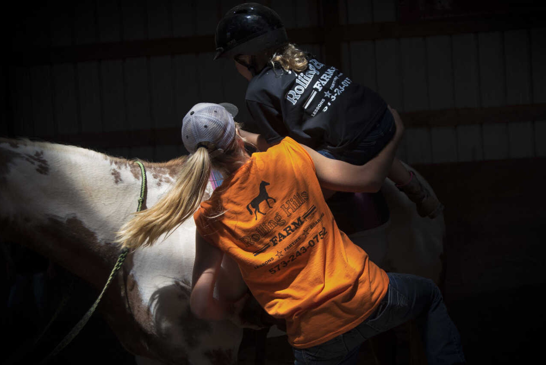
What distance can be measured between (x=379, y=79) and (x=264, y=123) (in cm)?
405

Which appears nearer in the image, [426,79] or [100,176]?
[100,176]

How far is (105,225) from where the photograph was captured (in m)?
2.06

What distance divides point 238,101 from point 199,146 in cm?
436

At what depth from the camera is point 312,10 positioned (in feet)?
18.9

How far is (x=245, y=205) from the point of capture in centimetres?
151

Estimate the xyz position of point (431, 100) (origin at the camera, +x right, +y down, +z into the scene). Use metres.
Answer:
(1.74, -0.90, 5.71)

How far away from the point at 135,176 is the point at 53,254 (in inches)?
17.4

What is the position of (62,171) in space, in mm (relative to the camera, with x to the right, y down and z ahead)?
(-823, -41, 2032)

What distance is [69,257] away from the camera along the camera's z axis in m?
2.07

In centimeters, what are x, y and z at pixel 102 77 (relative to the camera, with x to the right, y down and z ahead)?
(-197, -121, 603)

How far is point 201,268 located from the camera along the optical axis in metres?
1.63

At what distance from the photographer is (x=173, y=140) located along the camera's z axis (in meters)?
5.91

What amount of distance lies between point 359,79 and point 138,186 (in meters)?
4.08

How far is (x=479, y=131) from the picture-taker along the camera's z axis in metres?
5.68

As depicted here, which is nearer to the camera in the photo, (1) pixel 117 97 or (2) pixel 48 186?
(2) pixel 48 186

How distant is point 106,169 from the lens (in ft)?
6.93

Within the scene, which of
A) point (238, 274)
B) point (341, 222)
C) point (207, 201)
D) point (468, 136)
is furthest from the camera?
point (468, 136)

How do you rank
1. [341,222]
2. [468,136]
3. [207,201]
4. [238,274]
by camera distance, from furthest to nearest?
[468,136]
[341,222]
[238,274]
[207,201]

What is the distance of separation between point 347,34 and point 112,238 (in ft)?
14.2

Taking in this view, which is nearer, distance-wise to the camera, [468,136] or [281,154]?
[281,154]

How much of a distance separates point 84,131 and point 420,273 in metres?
4.62

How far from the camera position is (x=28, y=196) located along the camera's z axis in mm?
1973
